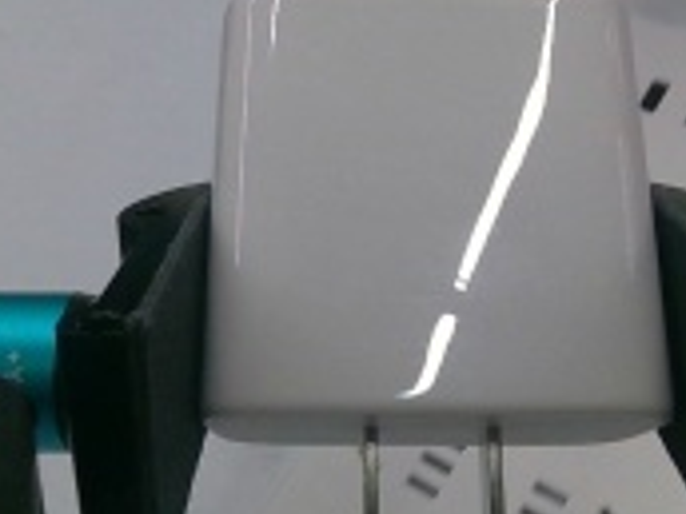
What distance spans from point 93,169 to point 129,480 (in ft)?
0.834

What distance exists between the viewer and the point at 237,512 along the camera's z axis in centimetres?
23.1

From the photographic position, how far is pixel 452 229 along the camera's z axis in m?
0.096

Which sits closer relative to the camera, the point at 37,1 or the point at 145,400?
the point at 145,400

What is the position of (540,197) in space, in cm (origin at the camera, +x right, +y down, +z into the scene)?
(2.2, -0.7, 9.7)

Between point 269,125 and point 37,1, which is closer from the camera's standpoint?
point 269,125

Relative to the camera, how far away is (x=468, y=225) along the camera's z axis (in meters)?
0.096

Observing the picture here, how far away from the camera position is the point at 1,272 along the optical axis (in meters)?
0.297

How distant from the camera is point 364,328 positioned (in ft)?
0.308

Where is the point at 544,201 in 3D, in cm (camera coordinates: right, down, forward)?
(2.3, -0.6, 9.7)

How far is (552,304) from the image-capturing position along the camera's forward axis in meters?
0.094

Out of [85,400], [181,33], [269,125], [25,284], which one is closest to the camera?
[85,400]

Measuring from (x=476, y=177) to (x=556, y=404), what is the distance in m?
0.027

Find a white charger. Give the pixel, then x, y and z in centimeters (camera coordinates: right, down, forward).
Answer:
(432,213), at (1.0, -0.5, 9.7)

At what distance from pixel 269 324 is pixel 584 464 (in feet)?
0.395

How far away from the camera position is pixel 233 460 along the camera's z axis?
0.785 feet

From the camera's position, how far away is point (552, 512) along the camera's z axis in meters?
0.186

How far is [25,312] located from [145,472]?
0.020 m
